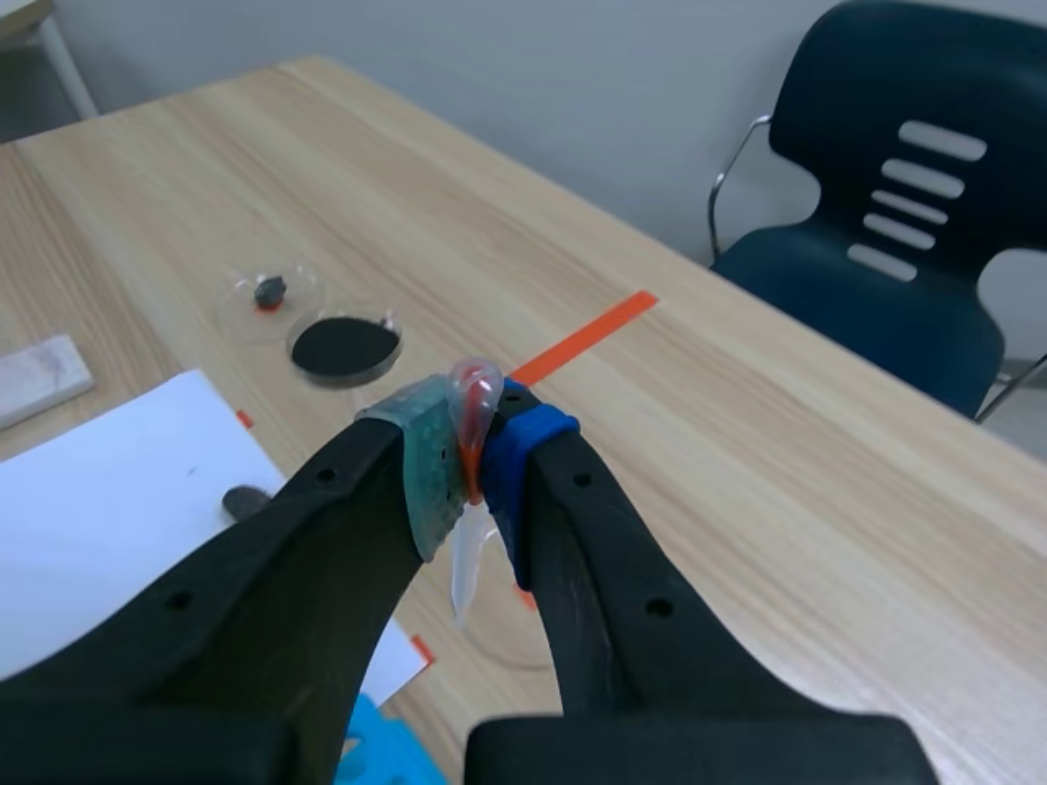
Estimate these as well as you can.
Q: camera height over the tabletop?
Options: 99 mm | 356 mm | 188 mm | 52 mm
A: 356 mm
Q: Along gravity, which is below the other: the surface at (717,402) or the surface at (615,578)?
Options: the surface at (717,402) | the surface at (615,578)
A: the surface at (717,402)
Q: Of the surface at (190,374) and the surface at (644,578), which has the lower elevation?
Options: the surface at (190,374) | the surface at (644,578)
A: the surface at (190,374)
